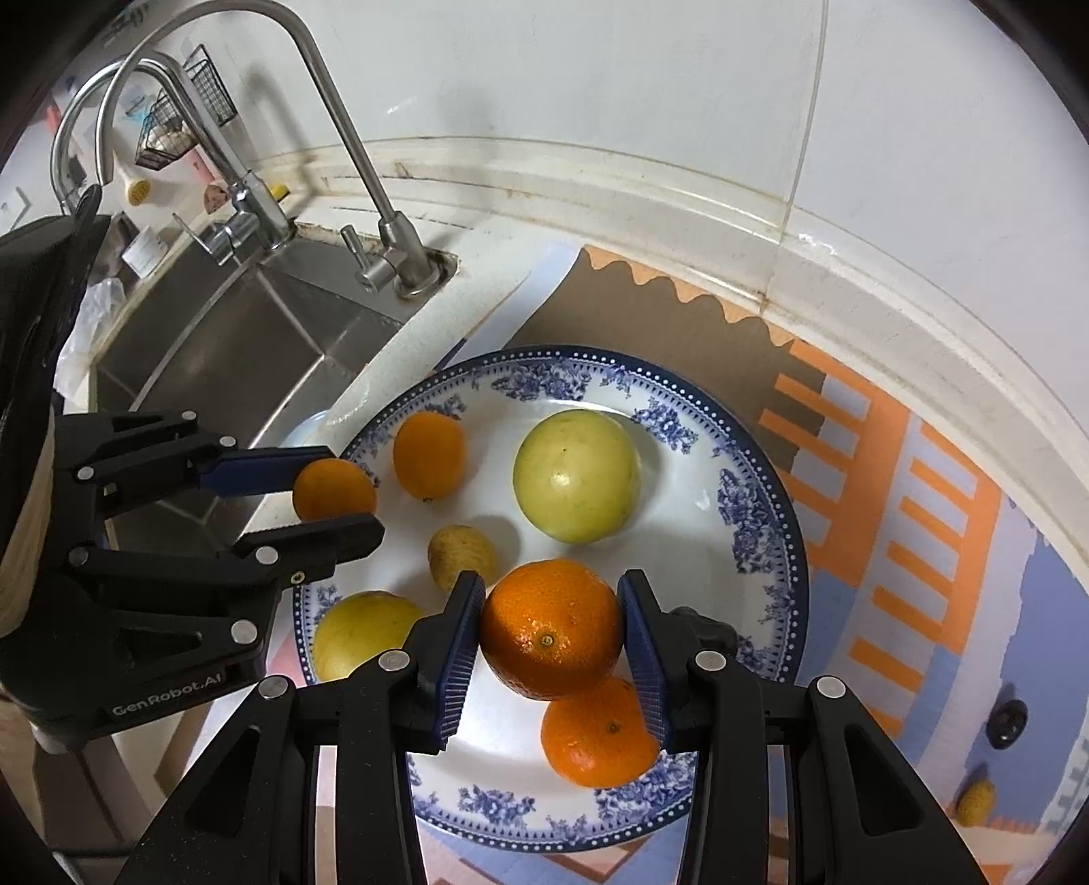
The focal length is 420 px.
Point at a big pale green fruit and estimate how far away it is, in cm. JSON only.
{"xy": [577, 475], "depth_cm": 13.7}
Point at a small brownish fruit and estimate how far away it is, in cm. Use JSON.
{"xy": [463, 555], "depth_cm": 15.1}
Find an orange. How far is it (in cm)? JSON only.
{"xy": [334, 489], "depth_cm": 13.6}
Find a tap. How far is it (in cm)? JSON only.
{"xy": [395, 252], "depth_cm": 23.6}
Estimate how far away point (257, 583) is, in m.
0.088
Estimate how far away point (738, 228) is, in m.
0.180
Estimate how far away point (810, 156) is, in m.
0.127
